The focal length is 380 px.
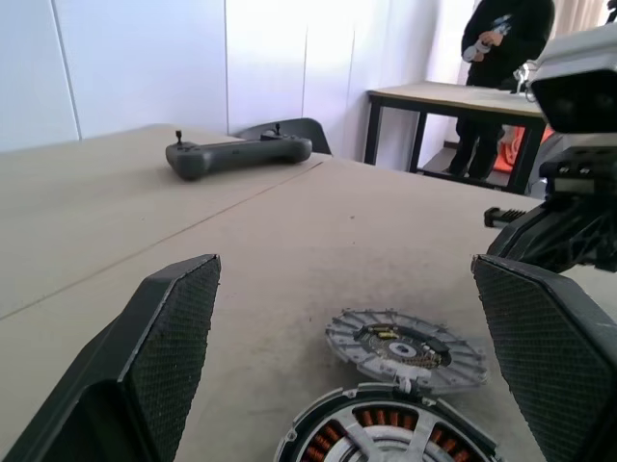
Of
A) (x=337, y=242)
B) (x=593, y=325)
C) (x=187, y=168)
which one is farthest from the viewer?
(x=187, y=168)

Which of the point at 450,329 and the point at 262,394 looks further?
the point at 450,329

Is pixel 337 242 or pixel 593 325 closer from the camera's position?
pixel 593 325

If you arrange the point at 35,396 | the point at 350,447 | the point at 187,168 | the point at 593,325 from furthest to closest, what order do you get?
the point at 187,168, the point at 35,396, the point at 350,447, the point at 593,325

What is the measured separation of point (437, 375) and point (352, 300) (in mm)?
96

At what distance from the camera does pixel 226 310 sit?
25.4cm

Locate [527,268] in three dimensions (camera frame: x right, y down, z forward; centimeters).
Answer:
(5.0, 0.8, 8.5)

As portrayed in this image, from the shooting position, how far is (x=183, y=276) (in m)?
0.079

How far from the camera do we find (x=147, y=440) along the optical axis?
0.063m

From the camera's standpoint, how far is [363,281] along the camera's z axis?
299mm

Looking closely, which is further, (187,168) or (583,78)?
(187,168)

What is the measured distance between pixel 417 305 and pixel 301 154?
1.137 feet

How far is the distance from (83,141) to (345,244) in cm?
51.7

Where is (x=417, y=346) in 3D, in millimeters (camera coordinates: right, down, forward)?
(64, 68, 222)

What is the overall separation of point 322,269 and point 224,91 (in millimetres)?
694

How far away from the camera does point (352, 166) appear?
589mm

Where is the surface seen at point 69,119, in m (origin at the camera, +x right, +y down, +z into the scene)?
(-0.389, -0.185, 0.601)

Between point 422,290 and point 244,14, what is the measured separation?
32.37 inches

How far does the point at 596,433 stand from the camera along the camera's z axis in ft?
0.198

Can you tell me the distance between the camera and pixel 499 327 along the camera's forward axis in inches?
3.55

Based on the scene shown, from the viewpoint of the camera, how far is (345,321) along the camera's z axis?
23.3 cm

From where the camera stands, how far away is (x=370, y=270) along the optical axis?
0.313 metres

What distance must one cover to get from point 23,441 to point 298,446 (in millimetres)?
118
